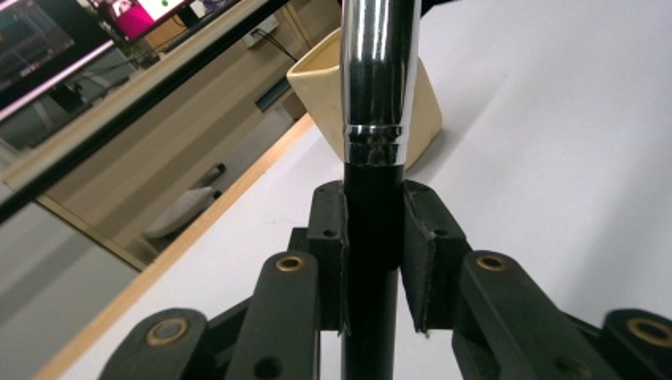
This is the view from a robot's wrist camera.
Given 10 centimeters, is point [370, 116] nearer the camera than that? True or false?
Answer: True
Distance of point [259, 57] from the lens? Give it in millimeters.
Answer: 1448 millimeters.
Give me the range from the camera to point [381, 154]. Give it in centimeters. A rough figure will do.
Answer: Maybe 8 centimeters.
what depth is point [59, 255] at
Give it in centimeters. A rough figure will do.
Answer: The depth is 116 centimeters.
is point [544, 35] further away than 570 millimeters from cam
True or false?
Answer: False
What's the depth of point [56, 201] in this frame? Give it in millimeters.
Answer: About 1159 millimeters.
